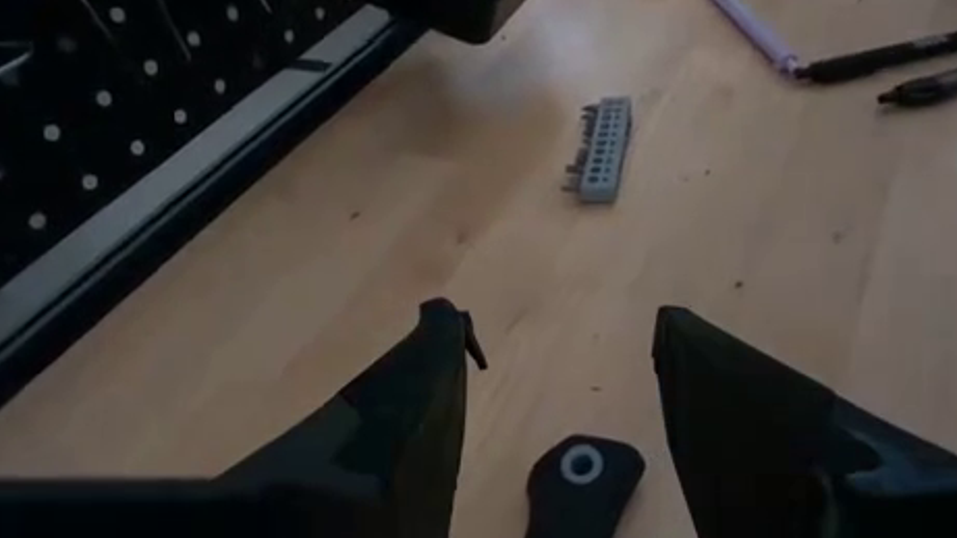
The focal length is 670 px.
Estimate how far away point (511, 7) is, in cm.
42.1
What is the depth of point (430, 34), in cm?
54.2
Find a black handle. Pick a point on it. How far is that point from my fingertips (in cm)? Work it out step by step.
Where the fingertips would meet: at (557, 339), depth ≈ 11.0 cm
Black handle: at (573, 505), depth ≈ 22.4 cm
Ahead = object depth - fingertip depth = 22.4 - 11.0 = 11.4 cm
Right of the fingertips ≈ 1.6 cm
Down from the fingertips ≈ 7.6 cm
Distance = √(ahead² + right² + down²) = √(11.4² + 1.6² + 7.6²) = 13.8 cm
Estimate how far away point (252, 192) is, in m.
0.422
